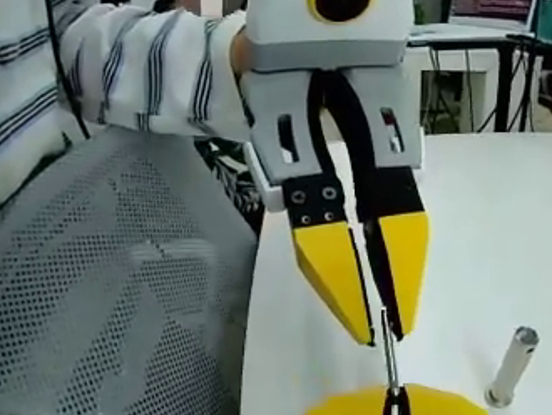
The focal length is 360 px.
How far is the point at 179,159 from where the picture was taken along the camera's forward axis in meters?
0.32

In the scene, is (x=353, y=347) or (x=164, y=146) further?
(x=164, y=146)

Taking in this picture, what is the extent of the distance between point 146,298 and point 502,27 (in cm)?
72.4

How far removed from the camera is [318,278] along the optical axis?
123mm

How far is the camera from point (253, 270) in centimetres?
34.6

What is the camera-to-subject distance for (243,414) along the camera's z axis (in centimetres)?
19.5

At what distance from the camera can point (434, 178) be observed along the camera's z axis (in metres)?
0.40

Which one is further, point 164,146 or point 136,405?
point 164,146

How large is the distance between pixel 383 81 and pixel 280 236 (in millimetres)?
222

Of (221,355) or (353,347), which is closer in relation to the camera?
(353,347)

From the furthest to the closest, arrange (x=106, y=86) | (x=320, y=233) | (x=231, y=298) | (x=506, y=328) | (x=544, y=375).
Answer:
(x=231, y=298) > (x=106, y=86) > (x=506, y=328) > (x=544, y=375) > (x=320, y=233)

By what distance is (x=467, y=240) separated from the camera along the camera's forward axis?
293mm

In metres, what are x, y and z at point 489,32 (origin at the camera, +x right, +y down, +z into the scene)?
(0.346, -0.319, 0.482)

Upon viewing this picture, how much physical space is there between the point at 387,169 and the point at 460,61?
1933 mm

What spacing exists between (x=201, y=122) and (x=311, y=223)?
0.536 ft

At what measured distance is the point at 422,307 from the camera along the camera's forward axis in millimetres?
238

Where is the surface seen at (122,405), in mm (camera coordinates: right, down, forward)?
(-97, 108, 169)

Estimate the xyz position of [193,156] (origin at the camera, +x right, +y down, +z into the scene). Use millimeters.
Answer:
(-81, -48, 333)

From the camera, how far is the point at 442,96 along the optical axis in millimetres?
2019

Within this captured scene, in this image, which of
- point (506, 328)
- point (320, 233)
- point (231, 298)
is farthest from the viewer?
point (231, 298)

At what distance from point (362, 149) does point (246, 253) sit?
0.22 meters

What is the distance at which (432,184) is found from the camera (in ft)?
1.28

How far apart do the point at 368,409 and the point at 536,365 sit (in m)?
0.17
